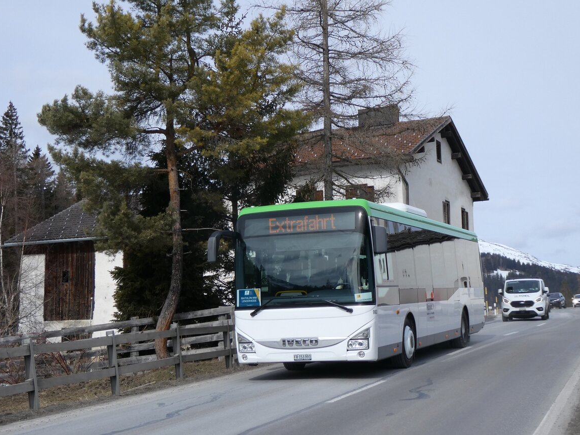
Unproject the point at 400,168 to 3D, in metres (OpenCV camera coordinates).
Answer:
(3.56, -1.58, 21.23)

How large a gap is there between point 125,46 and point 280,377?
8.77 metres

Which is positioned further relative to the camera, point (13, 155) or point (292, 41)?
point (13, 155)

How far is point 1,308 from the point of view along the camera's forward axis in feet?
57.3

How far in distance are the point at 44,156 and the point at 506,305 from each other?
49.3 metres

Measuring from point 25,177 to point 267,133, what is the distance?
4321 centimetres

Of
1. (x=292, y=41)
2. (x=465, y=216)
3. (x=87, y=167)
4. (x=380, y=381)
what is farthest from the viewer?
(x=465, y=216)

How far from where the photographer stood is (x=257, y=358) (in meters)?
11.6

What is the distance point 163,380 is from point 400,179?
41.0ft

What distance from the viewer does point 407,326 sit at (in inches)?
525

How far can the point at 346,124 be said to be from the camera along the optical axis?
20628 millimetres

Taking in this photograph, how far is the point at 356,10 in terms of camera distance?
2044cm

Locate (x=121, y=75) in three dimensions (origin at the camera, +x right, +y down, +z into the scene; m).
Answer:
(-4.00, -3.37, 15.59)

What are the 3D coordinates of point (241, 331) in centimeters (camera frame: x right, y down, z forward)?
(-87, 206, 1179)

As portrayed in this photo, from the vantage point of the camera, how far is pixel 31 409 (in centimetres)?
1003

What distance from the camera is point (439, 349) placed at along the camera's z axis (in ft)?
58.0

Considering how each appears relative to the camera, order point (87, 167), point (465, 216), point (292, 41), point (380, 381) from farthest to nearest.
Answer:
point (465, 216), point (292, 41), point (87, 167), point (380, 381)

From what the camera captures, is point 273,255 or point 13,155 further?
point 13,155

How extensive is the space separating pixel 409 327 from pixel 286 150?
7.70m

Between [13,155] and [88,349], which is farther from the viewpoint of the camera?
[13,155]

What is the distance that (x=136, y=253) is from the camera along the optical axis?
16290 millimetres

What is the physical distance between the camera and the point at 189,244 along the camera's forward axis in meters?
18.0

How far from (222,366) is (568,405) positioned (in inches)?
345
